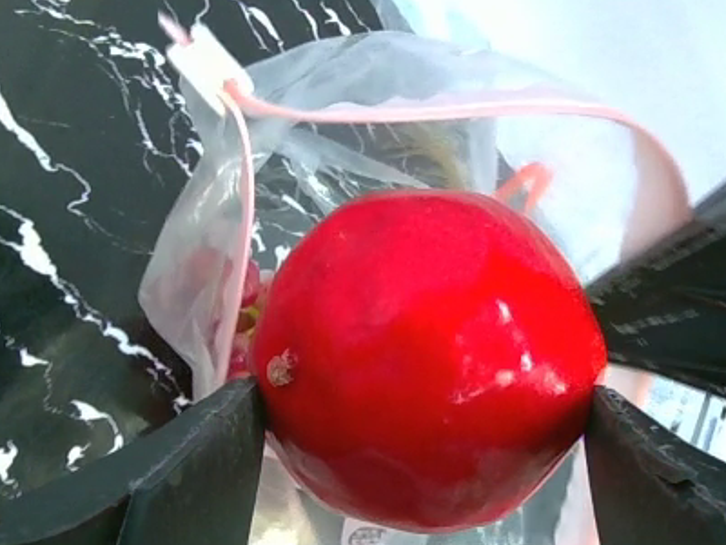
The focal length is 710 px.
As far as I can tell, the spot at pixel <532, 329> is 13 centimeters from the camera.
Looking through the camera, the spot at pixel <650, 160> is about 17 centimeters away.
In this image, the depth of the spot at pixel <280, 247> is roughly 42 centimeters.
From the camera's viewpoint, the farther of the spot at pixel <53, 64> and the spot at pixel <182, 438> is the spot at pixel <53, 64>.
Measured from the camera, the spot at pixel <46, 382> is 33 centimeters away.
From the lens, the spot at pixel <184, 371> is about 37 centimeters away.
The segment joining the spot at pixel <184, 371> and the spot at pixel <53, 64> has a length of 18 centimeters.
